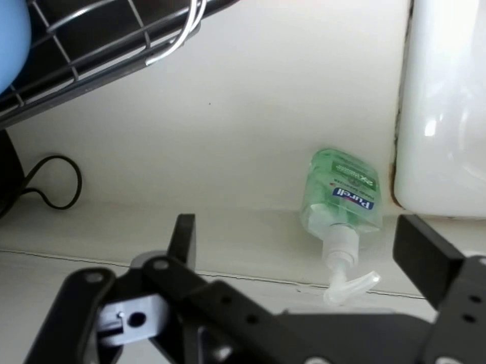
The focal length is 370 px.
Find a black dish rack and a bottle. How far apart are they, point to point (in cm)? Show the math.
Black dish rack: at (96, 36), depth ~ 33.3 cm
Bottle: at (341, 201), depth ~ 30.8 cm
Gap in the image plane ~ 25.8 cm
Depth gap = 33.3 - 30.8 = 2.5 cm
Total distance = sqrt(gap in the image plane**2 + depth gap**2) = sqrt(25.8**2 + 2.5**2) = 25.9 cm
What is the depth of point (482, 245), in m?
0.358
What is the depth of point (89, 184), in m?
0.510
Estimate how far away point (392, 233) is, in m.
0.390
